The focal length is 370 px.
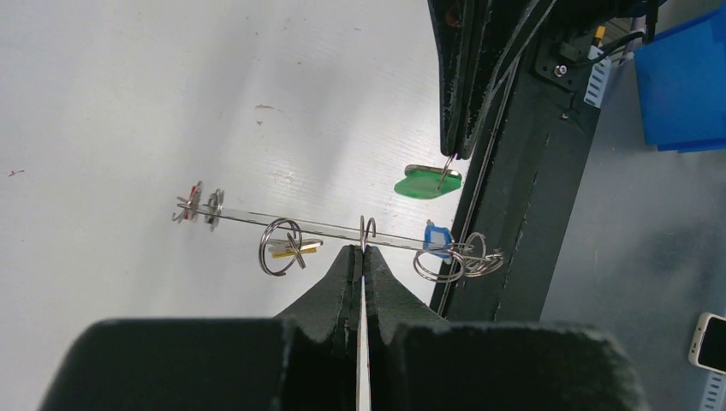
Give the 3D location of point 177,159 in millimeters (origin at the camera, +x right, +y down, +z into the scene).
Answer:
(-178, -46, 346)

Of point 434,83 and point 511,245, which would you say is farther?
point 511,245

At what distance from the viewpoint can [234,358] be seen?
0.031m

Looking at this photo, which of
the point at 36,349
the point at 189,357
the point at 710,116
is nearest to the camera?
the point at 189,357

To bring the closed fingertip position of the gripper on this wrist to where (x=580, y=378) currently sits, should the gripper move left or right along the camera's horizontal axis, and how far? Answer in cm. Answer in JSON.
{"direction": "right", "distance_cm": 1.9}

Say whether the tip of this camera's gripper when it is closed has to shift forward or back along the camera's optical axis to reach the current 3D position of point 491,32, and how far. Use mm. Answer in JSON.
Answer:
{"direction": "back", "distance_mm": 42}

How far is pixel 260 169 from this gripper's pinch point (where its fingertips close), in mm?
247

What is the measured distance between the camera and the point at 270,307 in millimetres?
375

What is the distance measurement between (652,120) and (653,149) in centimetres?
4.6

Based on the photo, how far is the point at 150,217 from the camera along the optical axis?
0.342 meters

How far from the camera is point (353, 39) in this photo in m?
0.385

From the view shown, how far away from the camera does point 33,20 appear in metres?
0.311

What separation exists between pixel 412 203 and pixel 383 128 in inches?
3.41

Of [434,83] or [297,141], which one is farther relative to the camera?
[434,83]

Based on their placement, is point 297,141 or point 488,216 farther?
point 488,216

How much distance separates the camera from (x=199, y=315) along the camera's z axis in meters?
0.357

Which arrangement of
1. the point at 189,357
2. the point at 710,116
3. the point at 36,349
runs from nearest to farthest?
the point at 189,357 → the point at 36,349 → the point at 710,116

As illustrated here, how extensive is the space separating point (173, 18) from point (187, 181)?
15.0cm

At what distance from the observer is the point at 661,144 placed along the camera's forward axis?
1.580 feet

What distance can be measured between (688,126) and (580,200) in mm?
149

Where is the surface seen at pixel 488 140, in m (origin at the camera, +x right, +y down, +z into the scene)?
(0.143, -0.080, 0.439)

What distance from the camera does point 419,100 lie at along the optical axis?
40.8 centimetres

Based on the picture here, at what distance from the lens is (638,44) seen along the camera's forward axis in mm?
477

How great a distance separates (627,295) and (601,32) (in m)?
0.354

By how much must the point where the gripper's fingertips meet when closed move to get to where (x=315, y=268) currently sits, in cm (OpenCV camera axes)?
(-5.3, 4.3, 23.5)

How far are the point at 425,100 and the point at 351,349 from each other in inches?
14.80

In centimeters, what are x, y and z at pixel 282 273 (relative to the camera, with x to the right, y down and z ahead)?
(-8.6, 6.5, 37.1)
